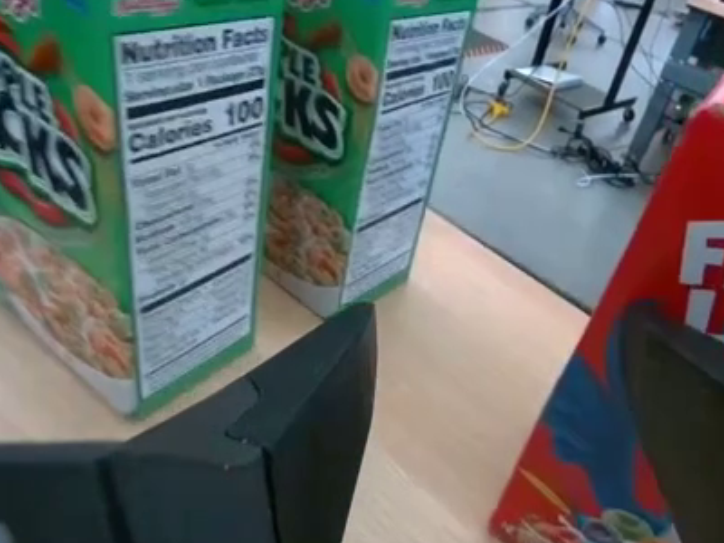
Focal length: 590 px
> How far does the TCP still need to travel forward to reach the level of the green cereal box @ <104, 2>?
0.9 cm
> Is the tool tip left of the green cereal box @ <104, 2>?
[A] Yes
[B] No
B
